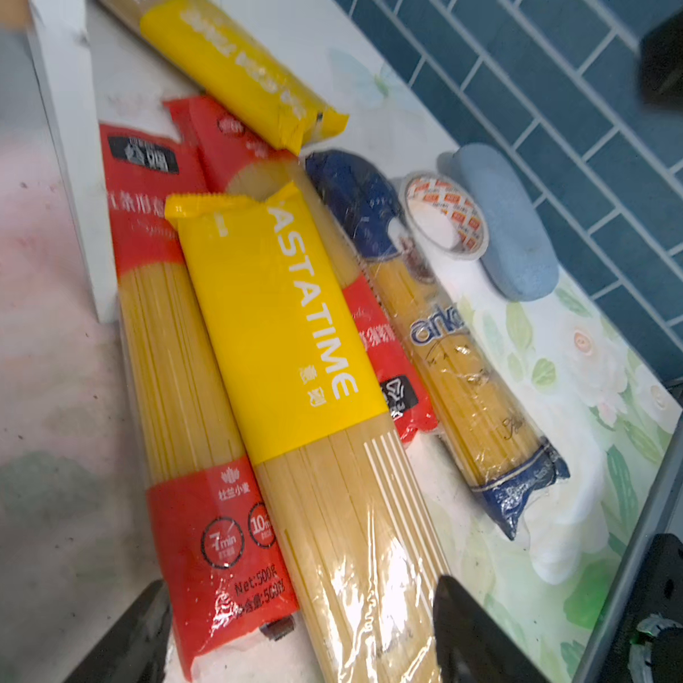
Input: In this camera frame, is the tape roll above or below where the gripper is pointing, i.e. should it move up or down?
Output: Go up to aim at the tape roll.
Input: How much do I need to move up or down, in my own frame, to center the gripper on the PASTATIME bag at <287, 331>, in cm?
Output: Move 1.0cm up.
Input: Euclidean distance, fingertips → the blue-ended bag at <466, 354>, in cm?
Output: 21.2cm.
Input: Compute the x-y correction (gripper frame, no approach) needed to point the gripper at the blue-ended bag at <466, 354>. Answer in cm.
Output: Go 11.4cm right and 2.6cm down.
